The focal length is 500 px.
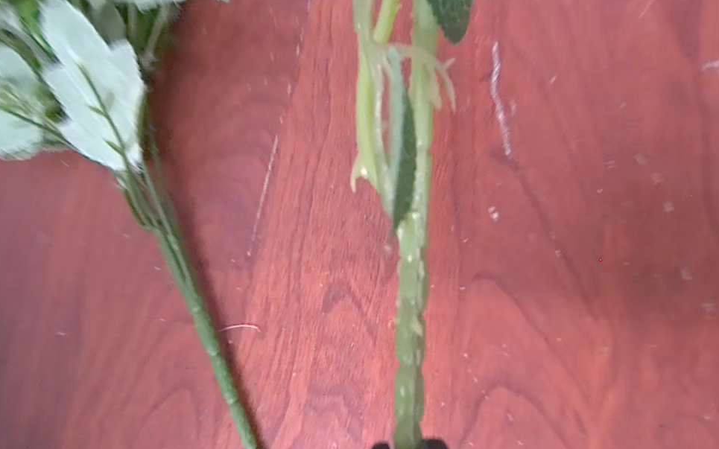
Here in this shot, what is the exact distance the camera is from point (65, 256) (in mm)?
249

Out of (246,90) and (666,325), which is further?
(246,90)

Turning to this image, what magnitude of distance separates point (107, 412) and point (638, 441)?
0.714 ft

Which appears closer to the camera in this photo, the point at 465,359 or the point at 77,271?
the point at 465,359

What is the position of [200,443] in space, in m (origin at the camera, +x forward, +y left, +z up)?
(0.221, 0.064, -0.083)

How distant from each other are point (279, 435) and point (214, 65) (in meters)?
0.165

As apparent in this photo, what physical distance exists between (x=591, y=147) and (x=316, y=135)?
128 millimetres

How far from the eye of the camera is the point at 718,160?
0.204 m

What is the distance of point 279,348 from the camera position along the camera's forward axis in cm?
22.3

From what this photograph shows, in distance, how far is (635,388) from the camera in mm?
194

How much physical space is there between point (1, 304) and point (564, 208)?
0.845 feet

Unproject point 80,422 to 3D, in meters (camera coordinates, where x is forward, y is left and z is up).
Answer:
(0.233, 0.116, -0.077)

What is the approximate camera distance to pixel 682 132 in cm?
20.9

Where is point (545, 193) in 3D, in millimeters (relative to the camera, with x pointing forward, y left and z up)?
(215, -83, 13)

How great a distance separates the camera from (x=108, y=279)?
24.3 cm

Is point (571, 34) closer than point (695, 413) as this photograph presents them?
No

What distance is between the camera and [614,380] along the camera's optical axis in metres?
0.196

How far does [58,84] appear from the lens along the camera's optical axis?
0.223 m

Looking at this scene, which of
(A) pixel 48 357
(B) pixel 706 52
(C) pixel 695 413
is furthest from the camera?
(A) pixel 48 357

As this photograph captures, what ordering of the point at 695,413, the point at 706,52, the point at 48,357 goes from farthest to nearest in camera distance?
1. the point at 48,357
2. the point at 706,52
3. the point at 695,413

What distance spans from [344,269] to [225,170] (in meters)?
0.073

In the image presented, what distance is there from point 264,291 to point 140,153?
8.2 cm

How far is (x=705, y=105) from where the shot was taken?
0.686ft
